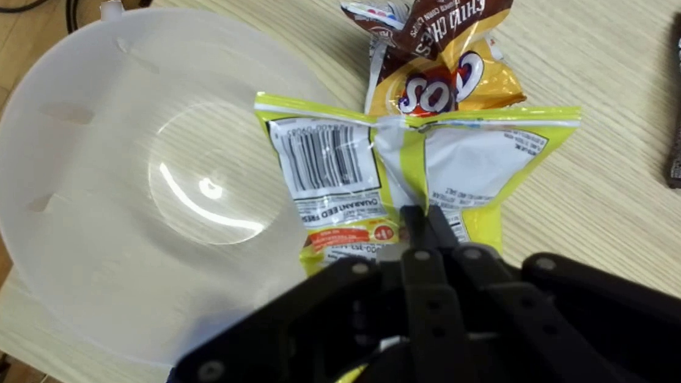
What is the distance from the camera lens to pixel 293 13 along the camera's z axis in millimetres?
313

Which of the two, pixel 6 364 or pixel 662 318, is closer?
pixel 662 318

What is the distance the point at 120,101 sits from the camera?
285 millimetres

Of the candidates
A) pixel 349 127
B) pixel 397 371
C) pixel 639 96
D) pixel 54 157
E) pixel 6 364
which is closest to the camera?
pixel 397 371

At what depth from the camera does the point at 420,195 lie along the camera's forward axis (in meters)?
0.167

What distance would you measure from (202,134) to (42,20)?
101.8cm

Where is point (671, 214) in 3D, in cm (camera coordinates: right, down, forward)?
(25.3, 1.8, 34.4)

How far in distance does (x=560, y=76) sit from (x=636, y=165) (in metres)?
0.090

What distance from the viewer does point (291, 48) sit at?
318 millimetres

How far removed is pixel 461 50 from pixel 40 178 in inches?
10.05

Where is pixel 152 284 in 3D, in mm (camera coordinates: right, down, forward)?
(-130, 65, 309)

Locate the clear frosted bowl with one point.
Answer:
(68, 186)

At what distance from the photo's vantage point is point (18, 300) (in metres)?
0.350

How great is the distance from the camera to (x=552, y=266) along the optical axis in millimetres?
119

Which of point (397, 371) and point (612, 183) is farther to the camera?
point (612, 183)

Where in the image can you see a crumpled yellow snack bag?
[328, 155]

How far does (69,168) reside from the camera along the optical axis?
0.893ft

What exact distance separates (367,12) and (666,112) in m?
0.238

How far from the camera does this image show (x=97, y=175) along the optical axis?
11.50 inches
